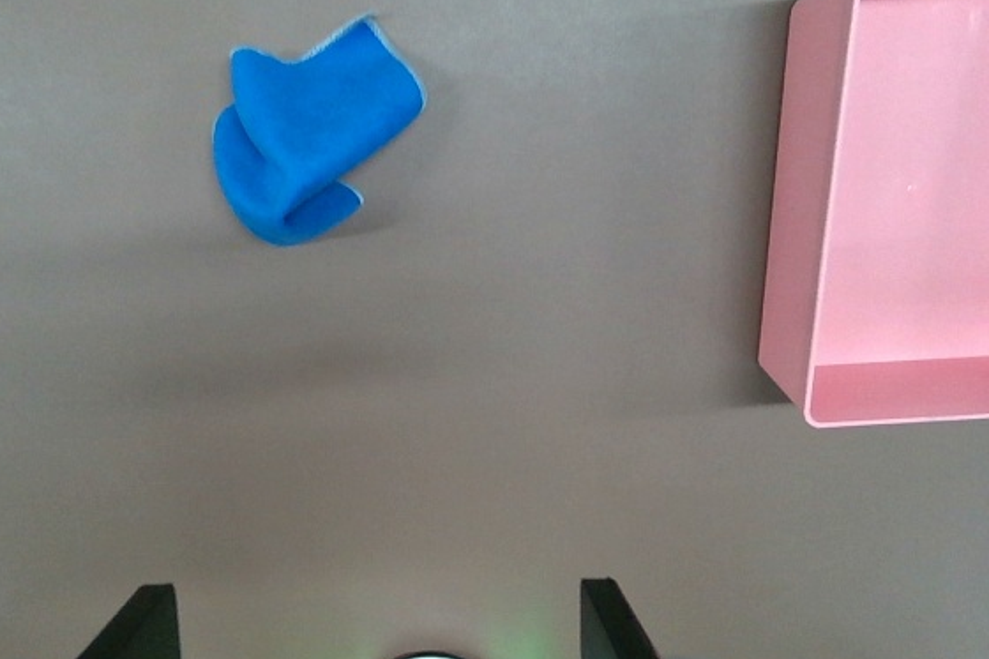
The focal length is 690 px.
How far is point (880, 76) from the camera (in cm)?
52.7
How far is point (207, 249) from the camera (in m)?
0.581
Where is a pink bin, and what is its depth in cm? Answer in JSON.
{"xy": [876, 272], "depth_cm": 57.5}
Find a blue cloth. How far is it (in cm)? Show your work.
Position in the image: (311, 117)
Opposite edges: (215, 159), (421, 108)
Span in the image = √((421 − 215)² + (159 − 108)²) = 212 px
True span ≈ 16.5 cm
Distance = focal length × true span ÷ span in the image = 690 × 16.5 ÷ 212 = 53.7 cm
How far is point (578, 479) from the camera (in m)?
0.646
